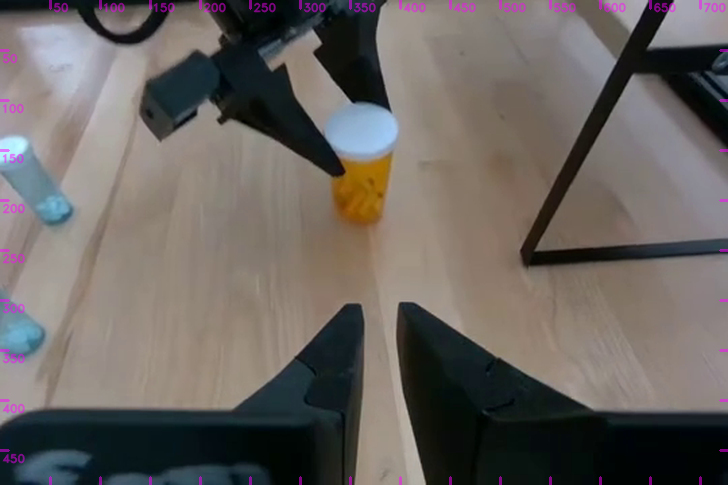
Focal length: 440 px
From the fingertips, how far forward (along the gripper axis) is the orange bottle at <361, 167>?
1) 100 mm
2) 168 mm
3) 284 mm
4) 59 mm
2) 168 mm
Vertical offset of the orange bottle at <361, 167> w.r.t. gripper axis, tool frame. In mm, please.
7 mm up
